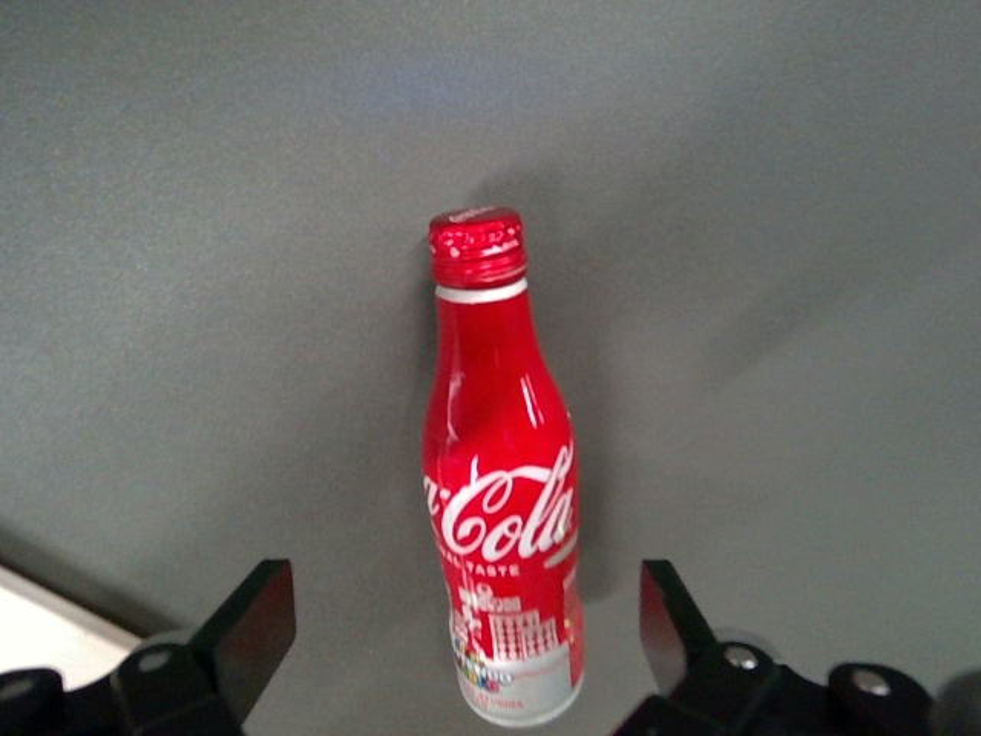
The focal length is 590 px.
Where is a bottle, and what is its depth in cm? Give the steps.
Location: (498, 451)
Opposite edges: (424, 471), (576, 462)
Apparent size = √((576 − 424)² + (471 − 462)²) = 152 px
Real size ≈ 4.5 cm
Depth = focal length × real size ÷ apparent size = 590 × 4.5 ÷ 152 = 17.5 cm
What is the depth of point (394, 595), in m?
0.24
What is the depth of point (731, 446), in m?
0.23
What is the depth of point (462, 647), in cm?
19.9
